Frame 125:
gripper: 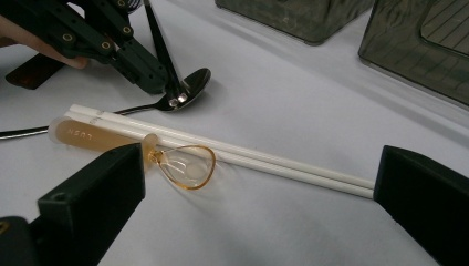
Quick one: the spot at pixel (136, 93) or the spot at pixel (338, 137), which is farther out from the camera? spot at pixel (136, 93)
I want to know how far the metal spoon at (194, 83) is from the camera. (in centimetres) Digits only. 18.2
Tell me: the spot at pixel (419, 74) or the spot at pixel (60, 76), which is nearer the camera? spot at pixel (419, 74)
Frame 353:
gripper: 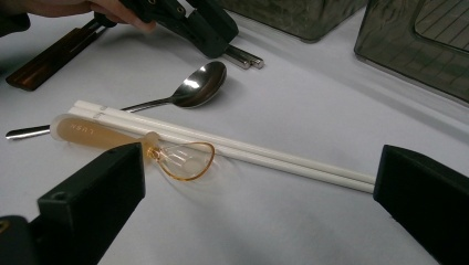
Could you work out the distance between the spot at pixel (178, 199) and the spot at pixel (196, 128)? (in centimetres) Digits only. 5.3
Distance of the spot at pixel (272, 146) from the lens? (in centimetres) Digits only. 15.6
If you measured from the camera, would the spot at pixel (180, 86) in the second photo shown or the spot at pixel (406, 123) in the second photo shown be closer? spot at pixel (406, 123) in the second photo shown
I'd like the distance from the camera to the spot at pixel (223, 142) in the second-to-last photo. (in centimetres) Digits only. 15.7
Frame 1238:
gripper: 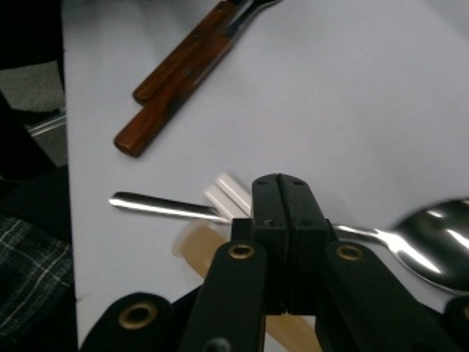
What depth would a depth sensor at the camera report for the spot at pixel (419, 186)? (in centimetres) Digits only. 13.7
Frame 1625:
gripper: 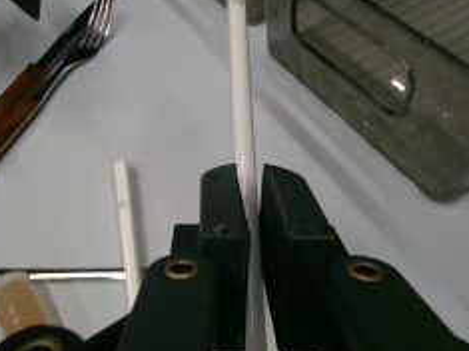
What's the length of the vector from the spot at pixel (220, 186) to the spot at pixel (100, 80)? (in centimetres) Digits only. 23.0
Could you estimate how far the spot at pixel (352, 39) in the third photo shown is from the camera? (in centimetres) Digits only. 19.2
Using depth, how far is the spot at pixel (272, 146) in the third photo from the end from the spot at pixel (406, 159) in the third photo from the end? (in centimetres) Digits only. 8.7
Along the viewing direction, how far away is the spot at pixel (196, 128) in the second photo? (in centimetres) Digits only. 17.4
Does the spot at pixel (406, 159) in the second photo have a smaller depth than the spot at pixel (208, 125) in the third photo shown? yes
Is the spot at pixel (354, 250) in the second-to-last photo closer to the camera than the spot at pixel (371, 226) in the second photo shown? yes
